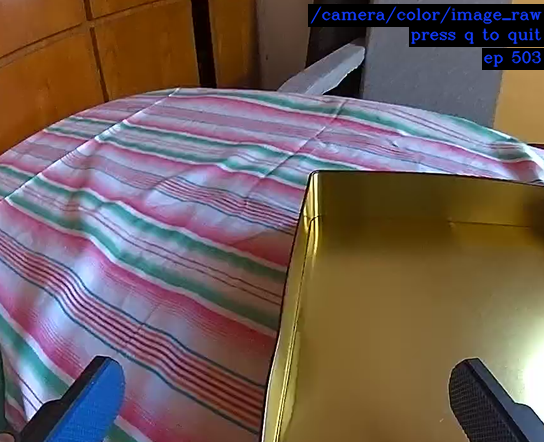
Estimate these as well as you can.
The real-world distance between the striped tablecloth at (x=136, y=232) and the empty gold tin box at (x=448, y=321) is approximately 30.2 cm.
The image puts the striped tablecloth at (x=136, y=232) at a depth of 38.3 cm.
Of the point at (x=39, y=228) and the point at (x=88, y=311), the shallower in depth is the point at (x=88, y=311).
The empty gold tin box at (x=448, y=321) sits 26.7 cm from the camera.
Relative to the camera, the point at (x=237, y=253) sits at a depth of 34.9 cm.
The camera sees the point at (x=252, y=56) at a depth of 139.0 cm.
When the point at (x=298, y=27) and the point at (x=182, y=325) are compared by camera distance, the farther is the point at (x=298, y=27).
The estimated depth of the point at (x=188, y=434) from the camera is 21.4 cm.
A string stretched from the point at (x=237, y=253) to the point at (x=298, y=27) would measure 123.5 cm.
